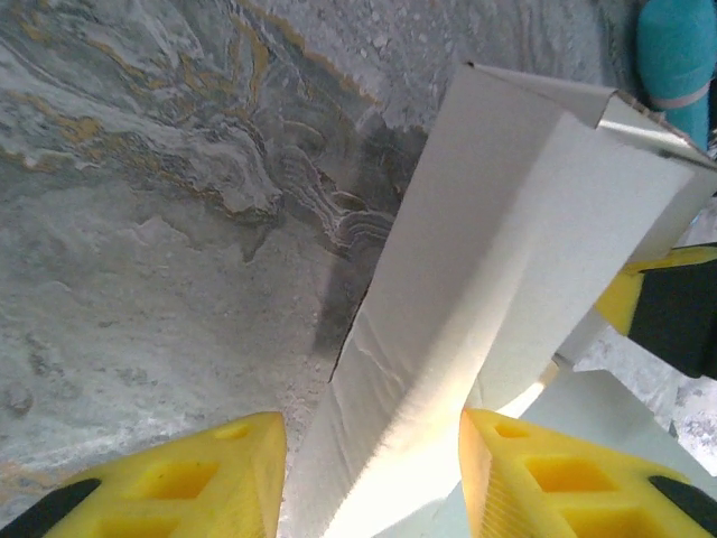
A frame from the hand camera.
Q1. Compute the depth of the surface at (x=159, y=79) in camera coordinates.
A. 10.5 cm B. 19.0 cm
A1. A

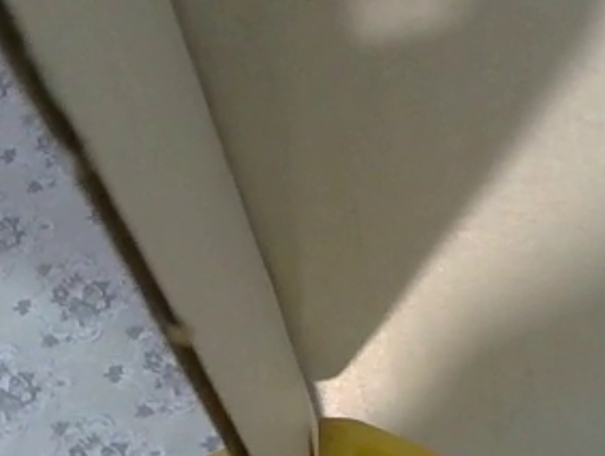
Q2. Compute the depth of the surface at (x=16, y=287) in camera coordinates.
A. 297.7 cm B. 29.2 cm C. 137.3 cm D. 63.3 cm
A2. D

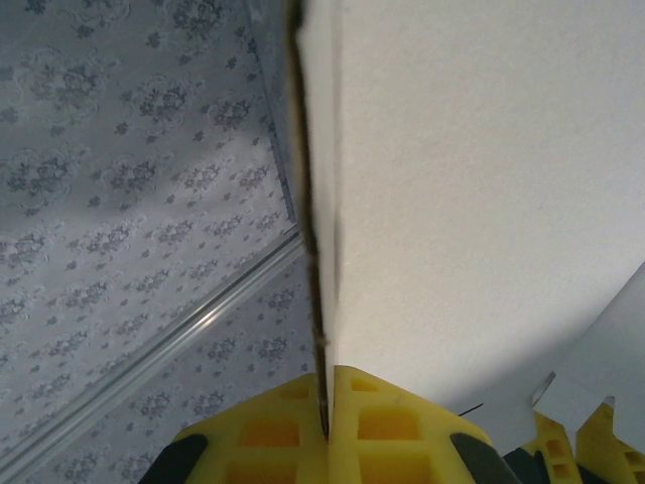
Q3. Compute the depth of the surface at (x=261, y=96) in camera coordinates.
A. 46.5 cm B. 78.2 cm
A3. A

